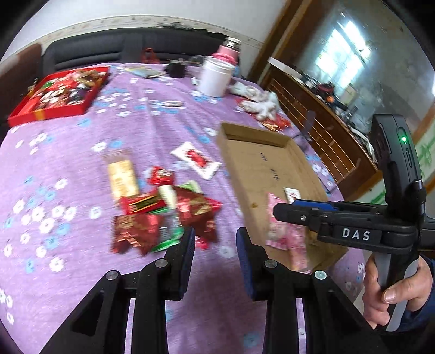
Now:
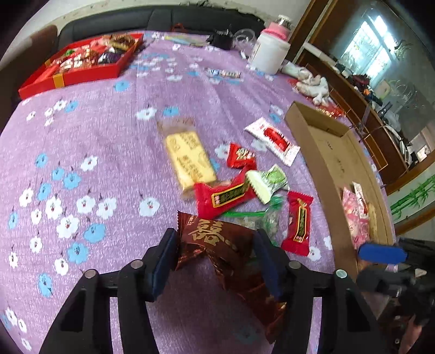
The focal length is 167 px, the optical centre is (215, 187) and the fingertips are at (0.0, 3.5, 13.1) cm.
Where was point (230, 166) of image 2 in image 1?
[152, 183]
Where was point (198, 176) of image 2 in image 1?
[126, 192]
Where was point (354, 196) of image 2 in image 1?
[282, 201]
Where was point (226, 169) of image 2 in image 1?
[149, 185]
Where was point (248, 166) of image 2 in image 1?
[162, 182]
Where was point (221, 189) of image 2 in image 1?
[137, 199]
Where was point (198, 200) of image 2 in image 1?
[124, 208]
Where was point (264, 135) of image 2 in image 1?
[185, 156]
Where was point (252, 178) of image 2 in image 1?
[162, 191]
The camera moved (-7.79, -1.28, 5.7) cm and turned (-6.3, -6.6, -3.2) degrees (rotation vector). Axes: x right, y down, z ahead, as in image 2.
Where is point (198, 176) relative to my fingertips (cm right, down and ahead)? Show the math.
Same point in image 1: (126, 192)
Lens distortion: too large to triangulate
Depth by eye ≈ 15.1 cm
Right of the camera = (x − centre x) × depth / focal length = (198 − 215) × 15.1 / 167 = -1.5 cm
Down from the camera = (y − centre y) × depth / focal length = (176 − 187) × 15.1 / 167 = -1.0 cm
From the fingertips = (right, down, depth) − fingertips = (-1.5, -1.0, 15.1) − (0.0, 3.5, 13.1) = (-1.5, -4.5, 2.0) cm
If I closed now, would that point be between the fingertips? no
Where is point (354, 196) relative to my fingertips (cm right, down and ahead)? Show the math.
Same point in image 1: (282, 201)
Lens distortion: too large to triangulate
Depth by eye ≈ 19.2 cm
Right of the camera ≈ 21.6 cm
Down from the camera ≈ 1.4 cm
From the fingertips = (right, down, depth) − fingertips = (21.6, 1.4, 19.2) − (0.0, 3.5, 13.1) = (21.6, -2.1, 6.1) cm
If I closed now, would that point be between the fingertips? no
